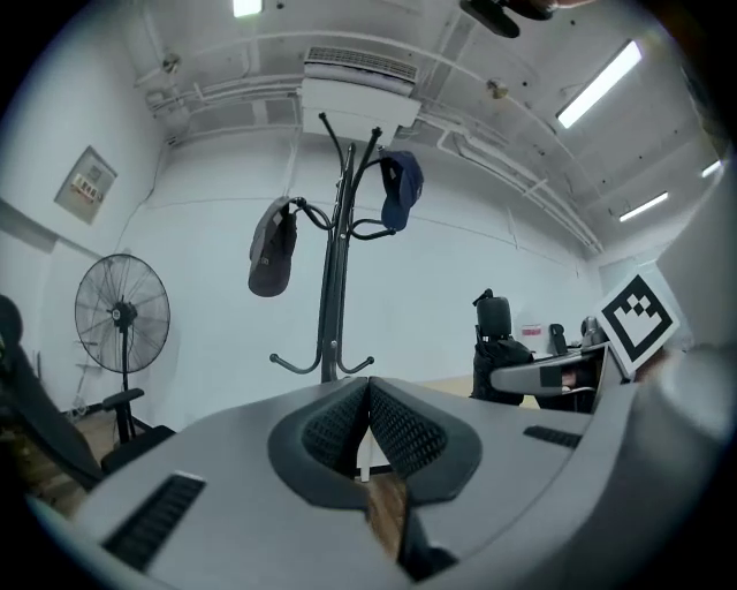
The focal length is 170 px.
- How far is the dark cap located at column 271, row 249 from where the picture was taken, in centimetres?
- It's roughly 48.5 cm from the lens.
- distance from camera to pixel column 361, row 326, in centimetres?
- That's 127.4 cm.
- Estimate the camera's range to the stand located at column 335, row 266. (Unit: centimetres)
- It's roughly 41.6 cm from the lens.
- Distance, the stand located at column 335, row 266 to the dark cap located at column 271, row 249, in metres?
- Looks like 0.238 m.
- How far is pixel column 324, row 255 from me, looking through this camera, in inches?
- Roughly 52.2 in from the viewpoint.
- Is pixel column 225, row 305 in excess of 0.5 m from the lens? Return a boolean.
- true
